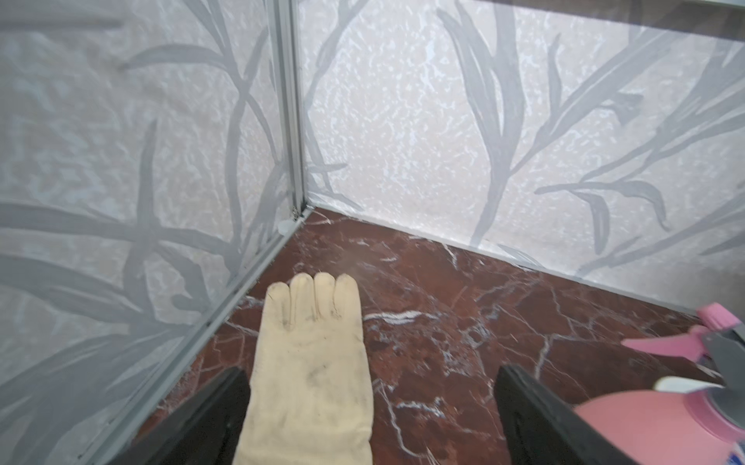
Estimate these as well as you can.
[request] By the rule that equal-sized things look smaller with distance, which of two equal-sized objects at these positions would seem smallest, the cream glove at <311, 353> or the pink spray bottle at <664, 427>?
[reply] The cream glove
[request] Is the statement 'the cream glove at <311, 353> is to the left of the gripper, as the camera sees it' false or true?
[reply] True
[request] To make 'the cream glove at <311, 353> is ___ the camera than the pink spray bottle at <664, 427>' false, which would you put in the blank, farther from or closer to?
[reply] Closer to
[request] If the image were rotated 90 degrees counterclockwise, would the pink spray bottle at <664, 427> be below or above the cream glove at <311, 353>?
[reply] Above
